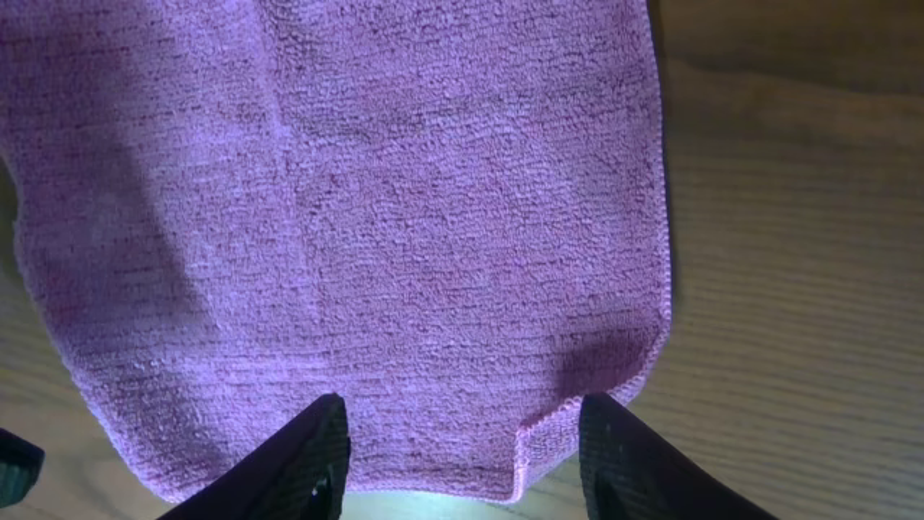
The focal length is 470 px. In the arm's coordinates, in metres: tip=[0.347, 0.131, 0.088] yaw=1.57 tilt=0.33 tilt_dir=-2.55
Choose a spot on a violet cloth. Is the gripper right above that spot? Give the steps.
Violet cloth: pixel (341, 181)
Going straight down, the gripper lands at: (504, 307)
Error right in the picture ≈ -0.067 m
Error up in the picture ≈ 0.050 m
Picture right, in the arm's axes = (cos(yaw), sin(yaw)) = (cos(1.57), sin(1.57)) = (0.001, 1.000)
Picture up, in the arm's axes = (-sin(yaw), cos(yaw)) = (-1.000, 0.001)
Move = error right · picture right + error up · picture up = -0.067 · (0.001, 1.000) + 0.050 · (-1.000, 0.001) = (-0.050, -0.067) m
Target = tip + move = (0.347, 0.131) + (-0.050, -0.067) = (0.297, 0.064) m
Length of the move = √((-0.050)² + (-0.067)²) = 0.084 m
Lined up (within 0.02 m)? 0.084 ≥ 0.02, so no
